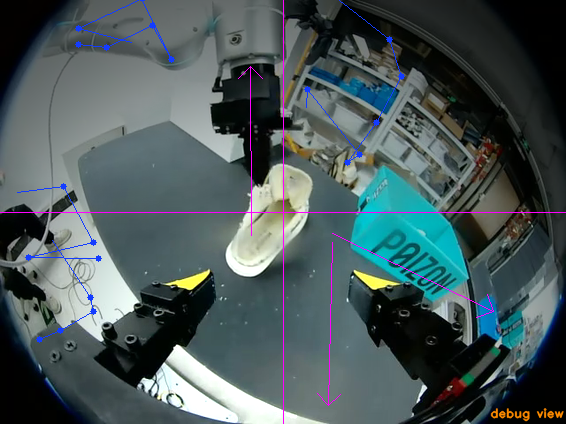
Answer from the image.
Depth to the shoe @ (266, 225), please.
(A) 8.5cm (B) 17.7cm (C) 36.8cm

(C)

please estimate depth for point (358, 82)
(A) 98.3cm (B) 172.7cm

(B)

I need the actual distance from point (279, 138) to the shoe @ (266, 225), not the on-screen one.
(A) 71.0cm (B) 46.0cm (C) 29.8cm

(B)

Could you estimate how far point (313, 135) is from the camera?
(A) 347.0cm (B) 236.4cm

(B)

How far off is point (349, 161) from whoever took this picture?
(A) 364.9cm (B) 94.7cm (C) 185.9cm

(C)

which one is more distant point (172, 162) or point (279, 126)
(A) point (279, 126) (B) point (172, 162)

(B)

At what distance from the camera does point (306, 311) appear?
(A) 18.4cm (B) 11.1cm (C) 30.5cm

(C)

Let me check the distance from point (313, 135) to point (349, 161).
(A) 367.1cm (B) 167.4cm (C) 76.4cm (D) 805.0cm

(C)

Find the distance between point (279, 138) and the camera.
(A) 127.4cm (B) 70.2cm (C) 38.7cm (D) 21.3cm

(B)

